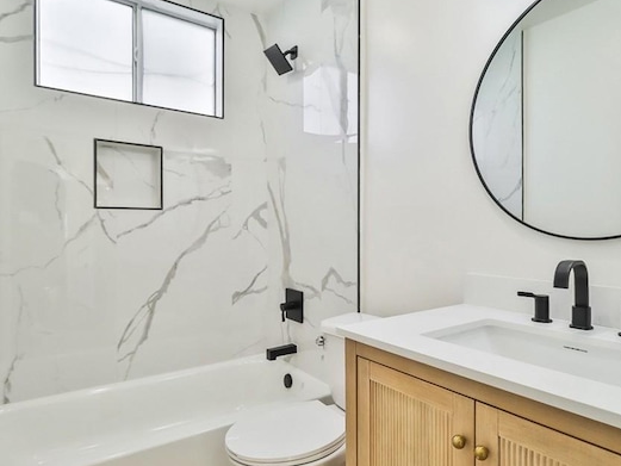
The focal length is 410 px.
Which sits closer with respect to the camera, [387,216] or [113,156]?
[387,216]

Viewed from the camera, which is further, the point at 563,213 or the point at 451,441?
the point at 563,213

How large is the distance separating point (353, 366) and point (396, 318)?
0.63 feet

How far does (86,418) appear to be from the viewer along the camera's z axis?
207 centimetres

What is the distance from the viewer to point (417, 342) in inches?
37.0

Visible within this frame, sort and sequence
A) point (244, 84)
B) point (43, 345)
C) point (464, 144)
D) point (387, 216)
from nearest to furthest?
point (464, 144), point (387, 216), point (43, 345), point (244, 84)

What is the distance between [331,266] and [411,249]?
1.82ft

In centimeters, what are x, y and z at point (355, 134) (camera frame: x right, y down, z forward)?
(22, -47, 193)

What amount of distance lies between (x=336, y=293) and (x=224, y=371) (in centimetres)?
90

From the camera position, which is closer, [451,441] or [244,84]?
[451,441]

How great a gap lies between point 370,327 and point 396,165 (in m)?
0.85

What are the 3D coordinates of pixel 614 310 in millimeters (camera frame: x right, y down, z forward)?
(798, 204, 1025)

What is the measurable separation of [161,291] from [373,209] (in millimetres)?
1329

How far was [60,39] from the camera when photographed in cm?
218

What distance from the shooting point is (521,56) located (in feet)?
4.19

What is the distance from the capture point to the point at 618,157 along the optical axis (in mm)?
1061

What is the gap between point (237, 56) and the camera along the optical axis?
103 inches

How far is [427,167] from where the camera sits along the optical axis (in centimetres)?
158

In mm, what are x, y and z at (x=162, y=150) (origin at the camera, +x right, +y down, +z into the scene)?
(-835, -466, 2375)

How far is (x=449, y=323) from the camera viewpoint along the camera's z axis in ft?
3.68

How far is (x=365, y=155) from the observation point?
1883 millimetres

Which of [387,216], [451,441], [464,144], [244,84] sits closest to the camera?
[451,441]

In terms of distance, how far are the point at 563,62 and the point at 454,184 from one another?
494 millimetres
